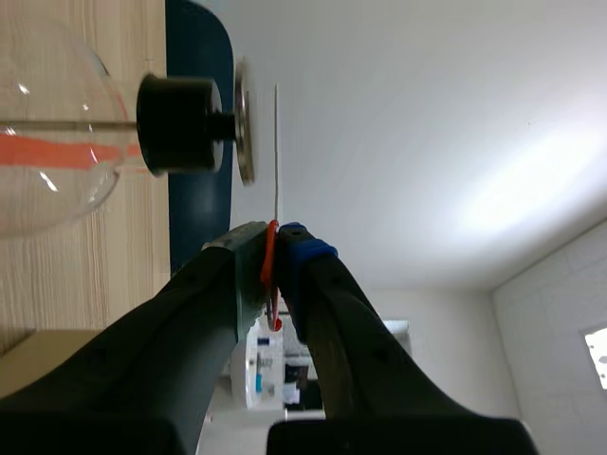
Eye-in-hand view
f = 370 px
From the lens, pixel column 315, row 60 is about 1.04 metres away.
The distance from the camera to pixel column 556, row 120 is 1.25 metres.
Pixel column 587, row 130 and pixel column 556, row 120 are 0.14 metres apart.
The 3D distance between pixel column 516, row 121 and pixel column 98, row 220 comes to 1.33 metres.
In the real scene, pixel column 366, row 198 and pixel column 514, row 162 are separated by 0.60 metres, point to point.
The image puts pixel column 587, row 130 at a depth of 1.28 metres.
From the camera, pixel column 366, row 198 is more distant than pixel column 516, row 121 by 0.40 metres.
